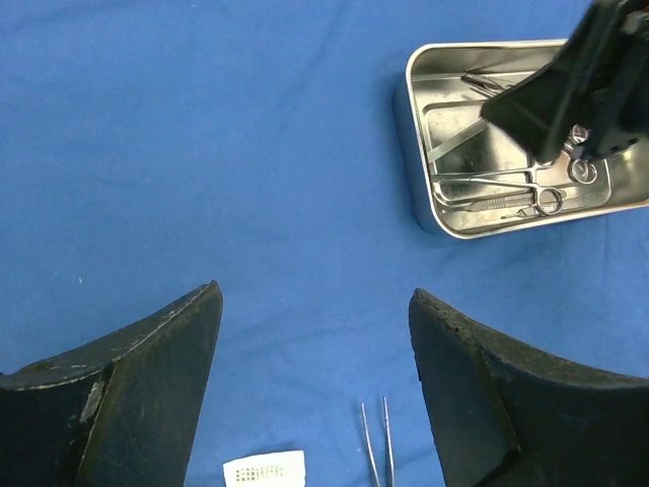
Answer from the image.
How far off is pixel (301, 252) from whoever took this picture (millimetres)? It's roughly 320 mm from the lens.
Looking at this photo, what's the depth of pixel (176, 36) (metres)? 0.313 m or so.
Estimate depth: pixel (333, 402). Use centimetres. Its depth is about 31.4 cm.
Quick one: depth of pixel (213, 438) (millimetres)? The depth is 291 mm.
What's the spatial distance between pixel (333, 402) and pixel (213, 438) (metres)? Approximately 0.094 m.
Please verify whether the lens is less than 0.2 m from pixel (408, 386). Nope
